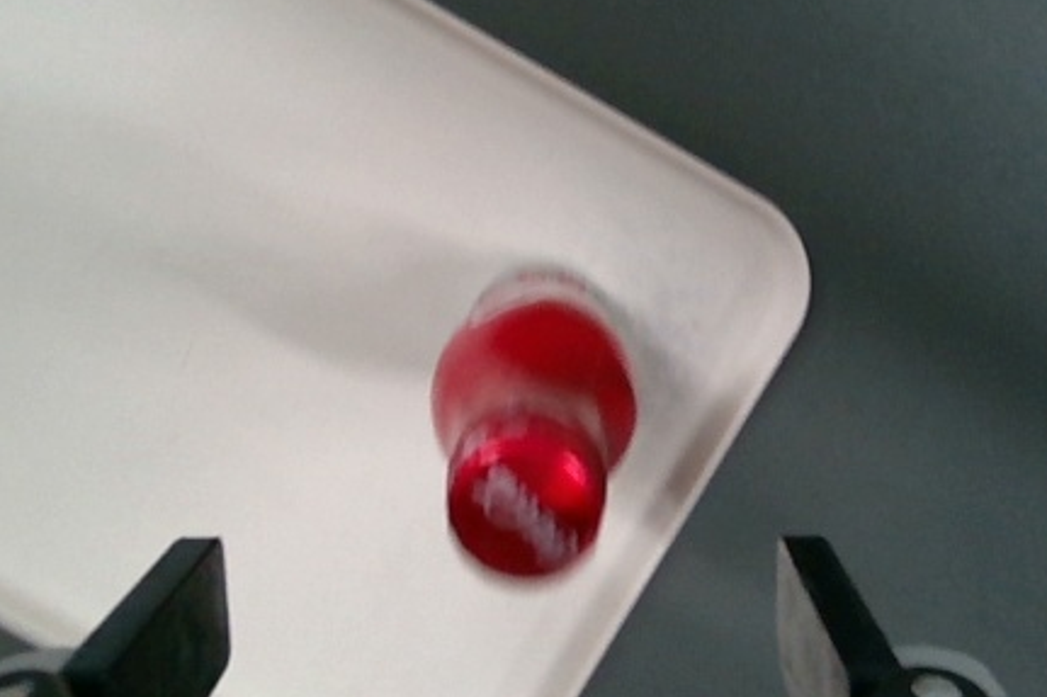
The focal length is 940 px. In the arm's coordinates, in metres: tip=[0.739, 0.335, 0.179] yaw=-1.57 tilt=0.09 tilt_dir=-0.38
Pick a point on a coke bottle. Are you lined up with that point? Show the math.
Coke bottle: pixel (533, 421)
Going straight down, the gripper lands at: (494, 528)
Error right in the image ≈ 0.008 m
Error up in the image ≈ 0.017 m
Image right, in the arm's axes = (cos(yaw), sin(yaw)) = (cos(-1.57), sin(-1.57)) = (0.001, -1.000)
Image up, in the arm's axes = (-sin(yaw), cos(yaw)) = (1.000, 0.001)
Move = error right × image right + error up × image up = 0.008 × (0.001, -1.000) + 0.017 × (1.000, 0.001) = (0.017, -0.008) m
New position = tip + move = (0.739, 0.335) + (0.017, -0.008) = (0.756, 0.327) m
Distance to move = √(0.017² + (-0.008)²) = 0.019 m
Lined up (within 0.02 m)? 0.019 < 0.02, so yes
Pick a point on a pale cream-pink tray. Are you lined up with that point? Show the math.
Pale cream-pink tray: pixel (125, 183)
Going straight down, the gripper lands at: (494, 528)
Error right in the image ≈ -0.137 m
Error up in the image ≈ 0.066 m
Image right, in the arm's axes = (cos(yaw), sin(yaw)) = (cos(-1.57), sin(-1.57)) = (0.001, -1.000)
Image up, in the arm's axes = (-sin(yaw), cos(yaw)) = (1.000, 0.001)
Move = error right × image right + error up × image up = -0.137 × (0.001, -1.000) + 0.066 × (1.000, 0.001) = (0.066, 0.137) m
New position = tip + move = (0.739, 0.335) + (0.066, 0.137) = (0.805, 0.472) m
Distance to move = √(0.066² + 0.137²) = 0.152 m
Lined up (within 0.02 m)? 0.152 ≥ 0.02, so no
